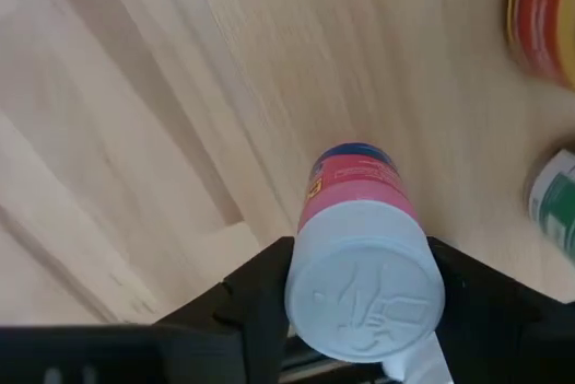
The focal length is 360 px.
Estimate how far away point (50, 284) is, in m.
0.255
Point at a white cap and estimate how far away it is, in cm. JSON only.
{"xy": [365, 287], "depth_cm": 8.2}
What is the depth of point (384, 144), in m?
0.173
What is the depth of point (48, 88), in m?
0.191
